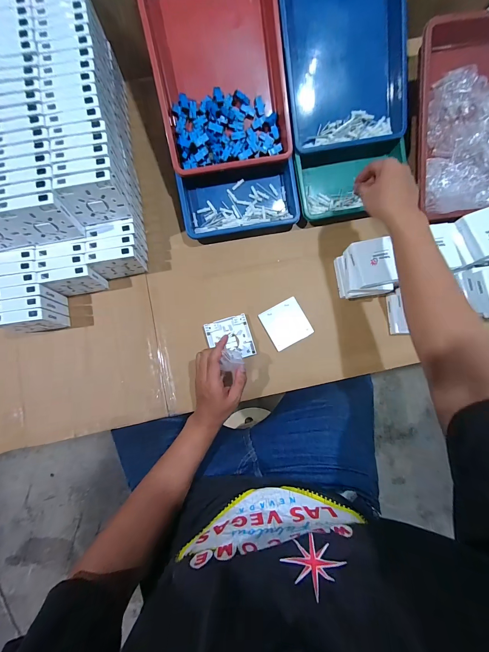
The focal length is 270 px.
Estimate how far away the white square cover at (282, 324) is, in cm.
56.3
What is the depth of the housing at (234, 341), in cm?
55.1
